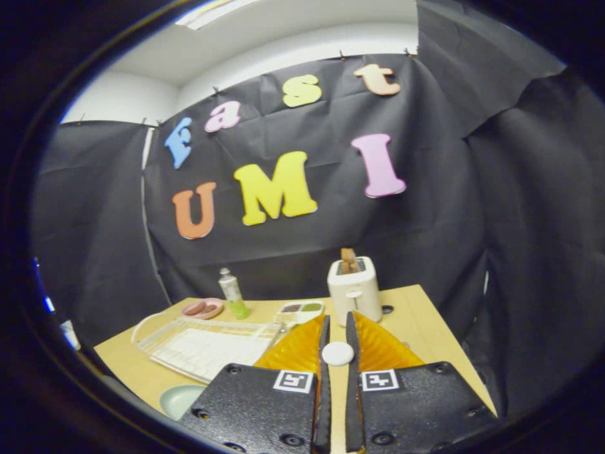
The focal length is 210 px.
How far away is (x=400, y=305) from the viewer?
53.2cm

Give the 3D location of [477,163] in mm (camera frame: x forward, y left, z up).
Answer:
(570, -683, 308)

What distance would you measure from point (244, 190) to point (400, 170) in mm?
678

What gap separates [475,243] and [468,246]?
0.04m

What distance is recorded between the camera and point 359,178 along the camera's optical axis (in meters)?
0.78

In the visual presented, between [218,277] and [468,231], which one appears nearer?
[468,231]

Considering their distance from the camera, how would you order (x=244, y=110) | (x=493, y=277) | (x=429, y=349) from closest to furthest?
(x=429, y=349), (x=493, y=277), (x=244, y=110)

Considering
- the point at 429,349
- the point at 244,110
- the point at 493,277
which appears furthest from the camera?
the point at 244,110

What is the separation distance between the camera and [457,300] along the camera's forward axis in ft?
2.21

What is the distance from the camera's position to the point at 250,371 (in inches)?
2.42

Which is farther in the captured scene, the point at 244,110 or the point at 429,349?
the point at 244,110

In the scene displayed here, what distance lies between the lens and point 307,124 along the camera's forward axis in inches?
33.25

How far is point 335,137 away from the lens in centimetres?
81.4

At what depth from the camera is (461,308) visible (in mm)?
666

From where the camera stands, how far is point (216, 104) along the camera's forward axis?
0.96m

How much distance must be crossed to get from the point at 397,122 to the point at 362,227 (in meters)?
0.55

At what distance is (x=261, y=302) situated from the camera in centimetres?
79.9

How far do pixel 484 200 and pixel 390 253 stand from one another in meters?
0.48

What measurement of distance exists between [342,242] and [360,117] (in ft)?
2.10

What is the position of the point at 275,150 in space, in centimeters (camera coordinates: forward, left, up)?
(87.6, 13.3, 39.4)

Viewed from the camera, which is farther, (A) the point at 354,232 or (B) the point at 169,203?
(B) the point at 169,203

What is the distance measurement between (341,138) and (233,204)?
582mm

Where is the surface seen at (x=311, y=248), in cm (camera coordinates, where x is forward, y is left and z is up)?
(84.1, -3.4, -10.2)
